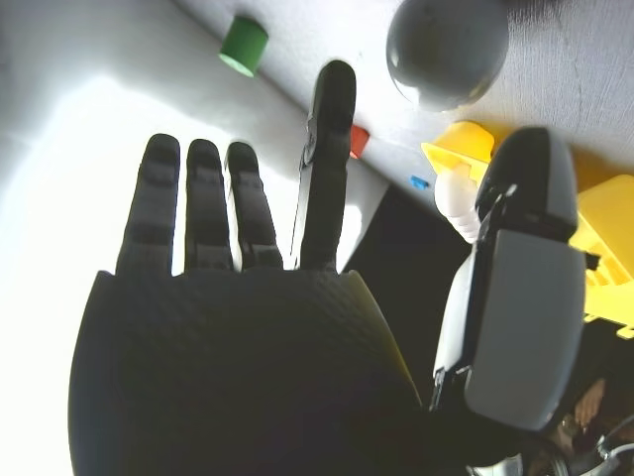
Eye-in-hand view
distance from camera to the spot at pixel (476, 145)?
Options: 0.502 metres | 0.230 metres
0.230 metres
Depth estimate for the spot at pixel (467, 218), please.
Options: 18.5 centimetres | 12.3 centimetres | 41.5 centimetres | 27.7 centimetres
27.7 centimetres
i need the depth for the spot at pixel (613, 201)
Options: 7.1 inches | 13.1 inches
7.1 inches
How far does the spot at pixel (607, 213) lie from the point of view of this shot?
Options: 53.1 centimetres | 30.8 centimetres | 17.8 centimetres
17.8 centimetres
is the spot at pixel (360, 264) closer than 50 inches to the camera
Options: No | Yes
Yes
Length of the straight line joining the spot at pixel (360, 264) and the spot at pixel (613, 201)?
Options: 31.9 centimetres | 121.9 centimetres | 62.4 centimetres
62.4 centimetres
